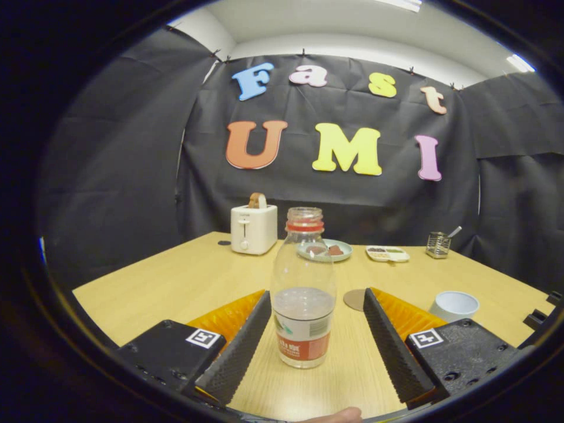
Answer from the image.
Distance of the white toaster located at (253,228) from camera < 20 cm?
no
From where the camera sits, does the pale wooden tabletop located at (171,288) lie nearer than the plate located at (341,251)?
yes
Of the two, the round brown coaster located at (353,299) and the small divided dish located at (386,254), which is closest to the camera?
the round brown coaster
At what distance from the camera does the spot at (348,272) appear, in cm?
about 48 cm
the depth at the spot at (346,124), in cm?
about 84 cm
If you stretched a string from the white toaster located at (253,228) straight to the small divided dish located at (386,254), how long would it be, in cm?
about 48 cm
